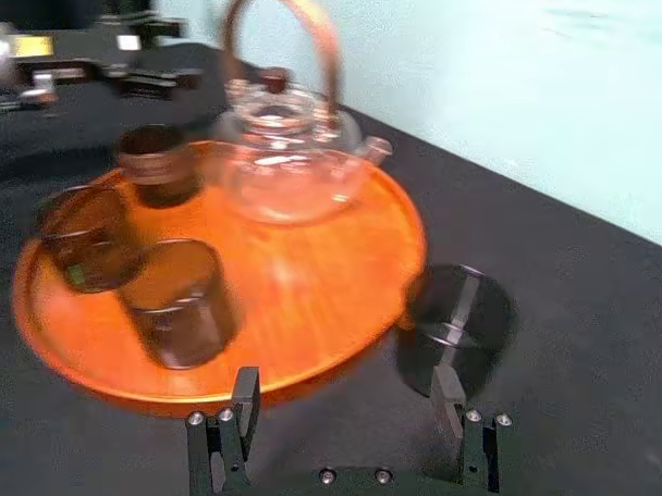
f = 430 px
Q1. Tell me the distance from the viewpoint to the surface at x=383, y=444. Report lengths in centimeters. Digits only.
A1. 24.7

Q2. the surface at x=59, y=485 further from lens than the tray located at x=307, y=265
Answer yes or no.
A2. No.

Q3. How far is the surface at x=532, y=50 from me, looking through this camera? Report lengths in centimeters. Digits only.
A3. 39.3

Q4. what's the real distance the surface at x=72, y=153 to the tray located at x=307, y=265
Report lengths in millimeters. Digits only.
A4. 357

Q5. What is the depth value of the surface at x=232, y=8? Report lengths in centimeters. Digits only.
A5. 34.9

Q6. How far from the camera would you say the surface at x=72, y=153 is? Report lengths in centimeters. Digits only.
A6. 51.5

